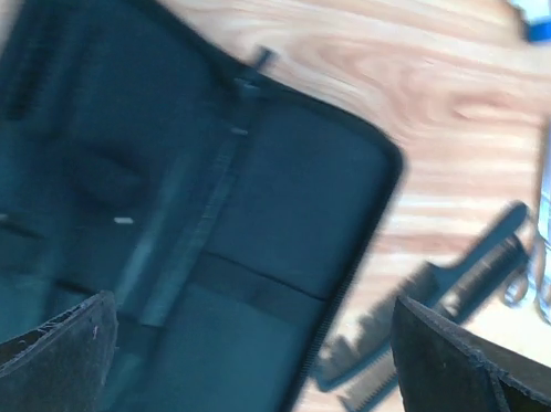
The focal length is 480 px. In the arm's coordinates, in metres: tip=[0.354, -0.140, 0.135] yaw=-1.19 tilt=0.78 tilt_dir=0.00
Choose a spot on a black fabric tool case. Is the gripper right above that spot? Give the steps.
Black fabric tool case: pixel (164, 183)
Where the gripper would land: (180, 246)
Error right in the image ≈ -0.008 m
Error up in the image ≈ 0.033 m
Image right, in the arm's axes = (cos(yaw), sin(yaw)) = (cos(-1.19), sin(-1.19)) = (0.372, -0.928)
Image up, in the arm's axes = (-sin(yaw), cos(yaw)) = (0.928, 0.372)
Move = error right * image right + error up * image up = -0.008 * (0.372, -0.928) + 0.033 * (0.928, 0.372) = (0.028, 0.020) m
New position = tip + move = (0.354, -0.140) + (0.028, 0.020) = (0.382, -0.120) m
Length of the move = sqrt(0.028^2 + 0.020^2) = 0.034 m
Lined up (within 0.02 m)? 0.034 >= 0.02, so no
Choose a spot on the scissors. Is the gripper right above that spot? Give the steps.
Scissors: pixel (536, 286)
Where the gripper would land: (180, 246)
Error right in the image ≈ 0.288 m
Error up in the image ≈ -0.051 m
Image right, in the arm's axes = (cos(yaw), sin(yaw)) = (cos(-1.19), sin(-1.19)) = (0.372, -0.928)
Image up, in the arm's axes = (-sin(yaw), cos(yaw)) = (0.928, 0.372)
Move = error right * image right + error up * image up = 0.288 * (0.372, -0.928) + (-0.051) * (0.928, 0.372) = (0.060, -0.286) m
New position = tip + move = (0.354, -0.140) + (0.060, -0.286) = (0.414, -0.426) m
Length of the move = sqrt(0.060^2 + (-0.286)^2) = 0.292 m
Lined up (within 0.02 m)? 0.292 >= 0.02, so no
